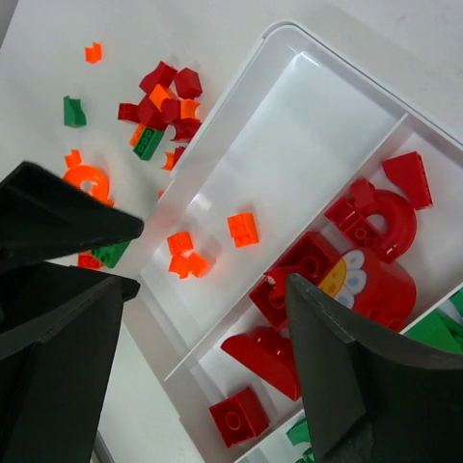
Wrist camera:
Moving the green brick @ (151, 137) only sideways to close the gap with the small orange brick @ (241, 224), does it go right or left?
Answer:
right
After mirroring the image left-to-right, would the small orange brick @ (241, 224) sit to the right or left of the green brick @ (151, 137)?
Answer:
left
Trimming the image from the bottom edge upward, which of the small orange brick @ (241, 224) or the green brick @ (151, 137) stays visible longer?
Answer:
the green brick
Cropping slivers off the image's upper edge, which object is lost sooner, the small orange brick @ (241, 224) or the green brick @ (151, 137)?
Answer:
the green brick
